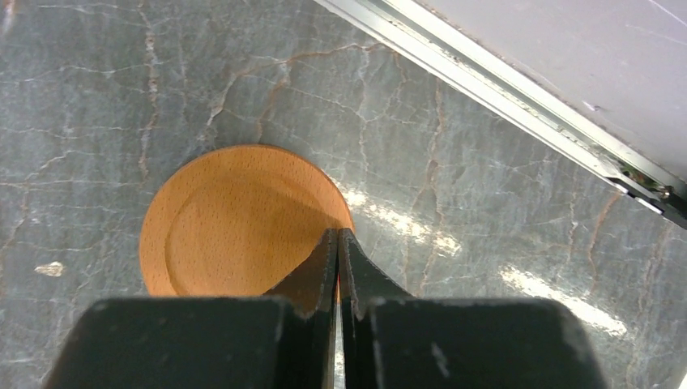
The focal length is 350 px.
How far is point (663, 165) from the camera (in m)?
0.244
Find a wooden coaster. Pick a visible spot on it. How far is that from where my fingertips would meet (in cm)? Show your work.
Where the fingertips would meet: pixel (339, 236), depth ≈ 14.9 cm
Wooden coaster: pixel (244, 208), depth ≈ 14.6 cm
Forward = object depth - fingertip depth = 14.6 - 14.9 = -0.3 cm
Right of the fingertips ≈ -4.0 cm
Down from the fingertips ≈ -1.2 cm
Distance = √(forward² + right² + down²) = √((-0.3)² + (-4.0)² + (-1.2)²) = 4.2 cm
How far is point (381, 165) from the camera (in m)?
0.161
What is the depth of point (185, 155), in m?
0.146
